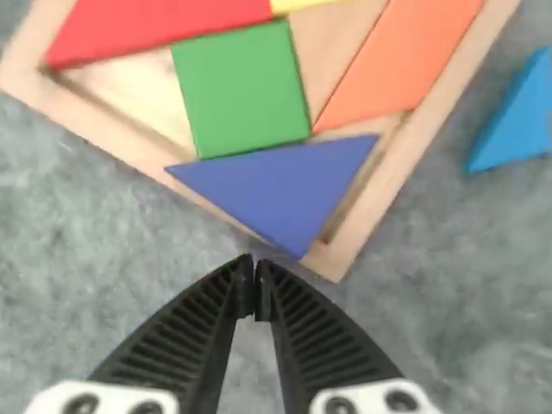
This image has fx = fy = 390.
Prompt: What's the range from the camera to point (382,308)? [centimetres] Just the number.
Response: 14

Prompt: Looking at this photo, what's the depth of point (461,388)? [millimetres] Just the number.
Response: 151

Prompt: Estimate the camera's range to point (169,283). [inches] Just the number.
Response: 5

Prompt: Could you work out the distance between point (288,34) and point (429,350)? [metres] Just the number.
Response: 0.12

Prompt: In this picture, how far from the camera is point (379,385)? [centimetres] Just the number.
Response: 8

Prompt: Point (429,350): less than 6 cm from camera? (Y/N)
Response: N

